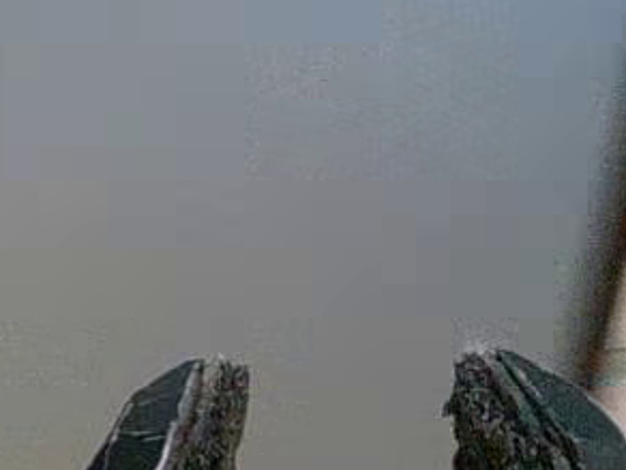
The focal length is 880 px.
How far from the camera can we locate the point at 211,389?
99 millimetres

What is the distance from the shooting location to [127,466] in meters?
0.081

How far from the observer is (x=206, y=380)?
0.101 meters

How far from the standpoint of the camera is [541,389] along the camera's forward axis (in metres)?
0.094

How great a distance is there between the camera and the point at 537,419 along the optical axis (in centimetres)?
8.8

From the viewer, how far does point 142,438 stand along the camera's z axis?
86 mm

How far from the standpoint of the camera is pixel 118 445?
8.5 centimetres
